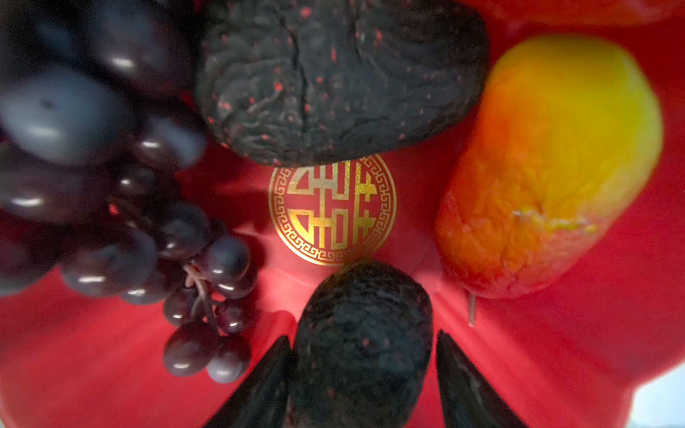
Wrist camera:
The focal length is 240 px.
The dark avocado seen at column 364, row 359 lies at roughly 0.070 m from the camera.
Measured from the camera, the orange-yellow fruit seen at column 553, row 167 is 0.052 m away.
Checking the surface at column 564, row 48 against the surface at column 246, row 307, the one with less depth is the surface at column 564, row 48.
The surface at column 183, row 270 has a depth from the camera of 0.099 m.
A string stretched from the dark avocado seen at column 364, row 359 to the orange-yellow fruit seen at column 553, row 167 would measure 0.067 m.
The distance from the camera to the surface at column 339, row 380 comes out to 0.071 m.
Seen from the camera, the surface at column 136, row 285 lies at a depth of 0.075 m.
